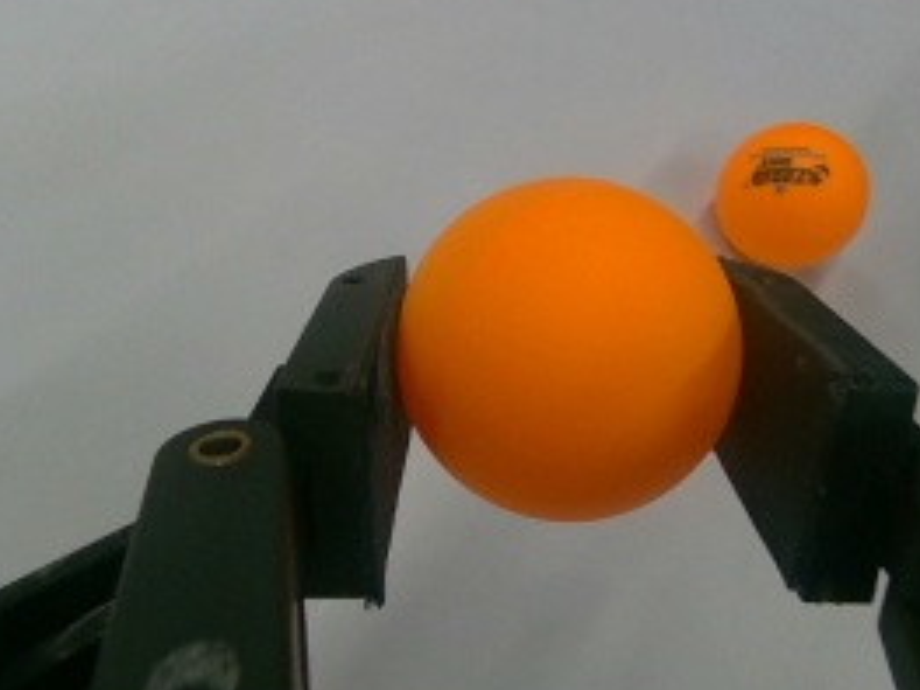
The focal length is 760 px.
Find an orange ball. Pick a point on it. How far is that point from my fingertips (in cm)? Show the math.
Where the fingertips would meet: pixel (547, 325), depth ≈ 11.2 cm
Orange ball: pixel (568, 334), depth ≈ 8.0 cm
Ahead = object depth − fingertip depth = 8.0 − 11.2 = -3.2 cm
Right of the fingertips ≈ 0.0 cm
Down from the fingertips ≈ 0.0 cm
Distance = √(ahead² + right² + down²) = √((-3.2)² + 0.0² + 0.0²) = 3.2 cm
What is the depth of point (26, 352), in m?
0.16
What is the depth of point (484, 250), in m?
0.09
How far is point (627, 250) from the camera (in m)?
0.09
